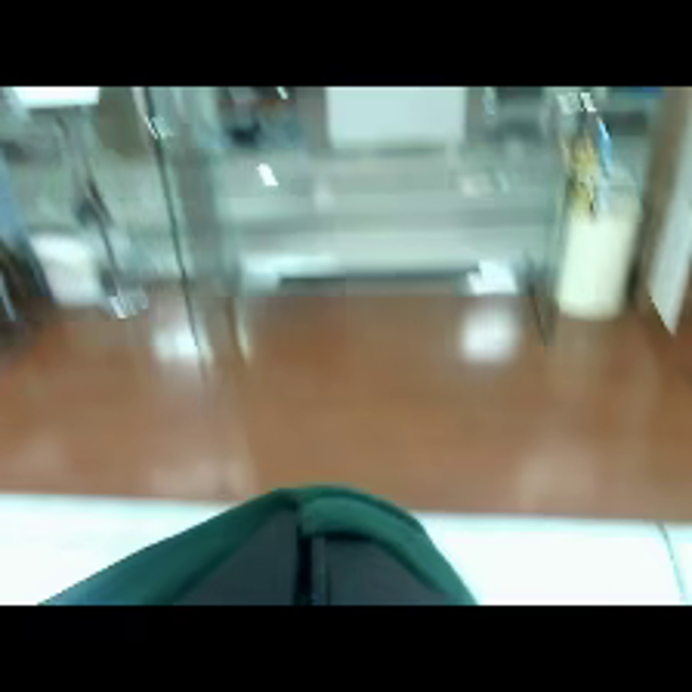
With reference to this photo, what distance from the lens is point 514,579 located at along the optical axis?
844 mm

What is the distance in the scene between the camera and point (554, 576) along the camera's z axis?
2.765ft

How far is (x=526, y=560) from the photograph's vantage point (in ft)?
2.84
